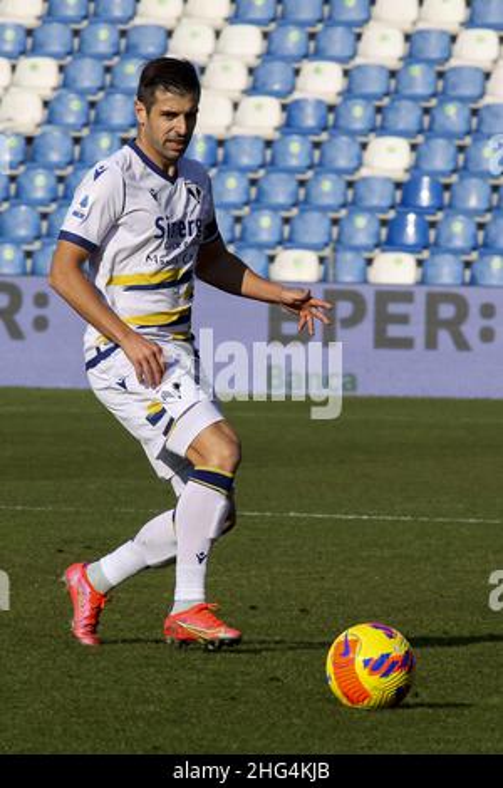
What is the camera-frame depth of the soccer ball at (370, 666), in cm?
612.9
